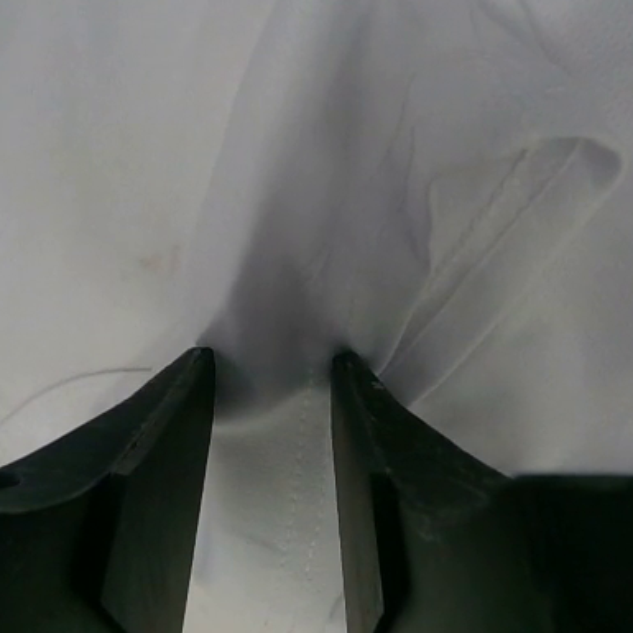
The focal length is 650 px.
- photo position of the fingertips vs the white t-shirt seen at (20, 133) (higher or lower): Lower.
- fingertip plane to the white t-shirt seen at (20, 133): 0.038 meters.
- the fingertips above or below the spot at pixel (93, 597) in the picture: Above.
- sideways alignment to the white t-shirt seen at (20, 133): 0.057 meters left.
